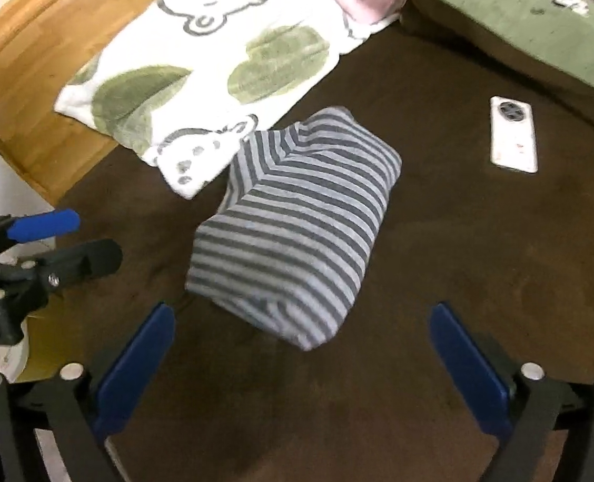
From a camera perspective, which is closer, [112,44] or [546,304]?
[546,304]

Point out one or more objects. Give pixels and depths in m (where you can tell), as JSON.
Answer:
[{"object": "green quilt", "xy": [540, 13], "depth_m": 0.382}, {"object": "white remote", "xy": [513, 134], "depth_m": 0.432}, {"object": "brown bedspread", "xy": [461, 282], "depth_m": 0.370}, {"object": "bear-print pillow", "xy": [218, 40], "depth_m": 0.566}, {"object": "grey striped garment", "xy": [303, 229], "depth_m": 0.342}, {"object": "wooden headboard", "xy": [39, 34]}]

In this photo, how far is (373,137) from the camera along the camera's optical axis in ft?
1.33

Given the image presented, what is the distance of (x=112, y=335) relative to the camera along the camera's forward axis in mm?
451

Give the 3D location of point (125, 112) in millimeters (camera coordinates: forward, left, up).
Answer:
(585, 370, 266)

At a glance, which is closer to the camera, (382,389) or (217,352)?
(382,389)

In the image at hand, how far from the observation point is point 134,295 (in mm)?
474

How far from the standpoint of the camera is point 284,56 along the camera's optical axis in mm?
609

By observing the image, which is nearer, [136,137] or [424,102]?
[424,102]

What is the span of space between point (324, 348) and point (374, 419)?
0.11 metres

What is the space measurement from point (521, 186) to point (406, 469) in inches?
16.27

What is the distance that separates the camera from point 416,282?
386 mm

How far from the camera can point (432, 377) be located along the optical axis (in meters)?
0.33

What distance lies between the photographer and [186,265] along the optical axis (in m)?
0.48

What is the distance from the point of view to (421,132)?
0.48 metres

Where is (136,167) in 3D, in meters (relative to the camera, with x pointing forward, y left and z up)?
(0.620, 0.344, 0.152)

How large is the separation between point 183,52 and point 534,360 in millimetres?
787

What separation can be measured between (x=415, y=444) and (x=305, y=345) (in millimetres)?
180
